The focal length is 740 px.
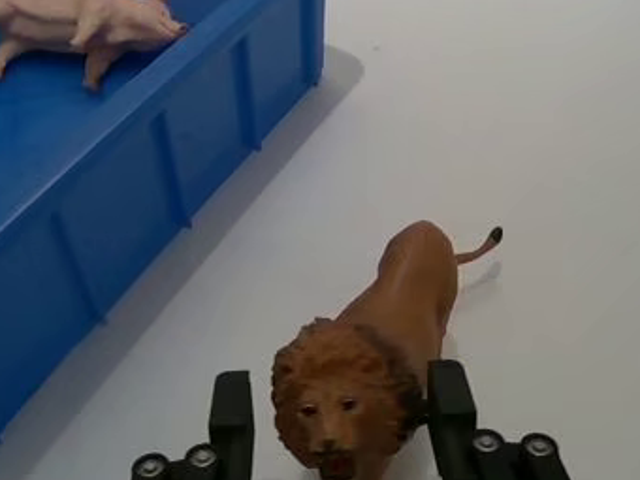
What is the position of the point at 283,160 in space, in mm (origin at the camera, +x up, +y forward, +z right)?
(31, 291, -14)

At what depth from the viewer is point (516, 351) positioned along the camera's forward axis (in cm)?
23.5

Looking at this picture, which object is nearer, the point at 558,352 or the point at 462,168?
the point at 558,352

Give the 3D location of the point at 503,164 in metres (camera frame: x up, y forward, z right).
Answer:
(0.030, 0.290, 0.072)

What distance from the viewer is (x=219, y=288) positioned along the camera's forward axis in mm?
250

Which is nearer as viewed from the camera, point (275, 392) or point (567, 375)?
point (275, 392)

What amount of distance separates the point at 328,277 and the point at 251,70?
0.078 metres

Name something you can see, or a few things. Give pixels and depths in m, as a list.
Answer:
- blue box (4, 317): 0.195 m
- brown lion doll (388, 307): 0.185 m
- pale pink pig doll (78, 17): 0.311 m

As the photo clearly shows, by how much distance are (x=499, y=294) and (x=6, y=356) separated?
15.3 centimetres

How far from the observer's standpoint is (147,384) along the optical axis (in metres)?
0.226

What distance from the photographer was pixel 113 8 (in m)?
0.311

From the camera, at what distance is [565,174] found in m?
0.286

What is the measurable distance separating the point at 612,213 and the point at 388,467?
0.432 ft

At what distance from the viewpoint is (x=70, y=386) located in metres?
0.226

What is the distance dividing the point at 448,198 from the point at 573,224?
4.6 centimetres

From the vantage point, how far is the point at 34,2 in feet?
1.034

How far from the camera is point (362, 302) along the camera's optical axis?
7.48 inches

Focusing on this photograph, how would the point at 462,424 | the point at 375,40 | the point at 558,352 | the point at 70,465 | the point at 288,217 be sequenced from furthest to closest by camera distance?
the point at 375,40, the point at 288,217, the point at 558,352, the point at 70,465, the point at 462,424
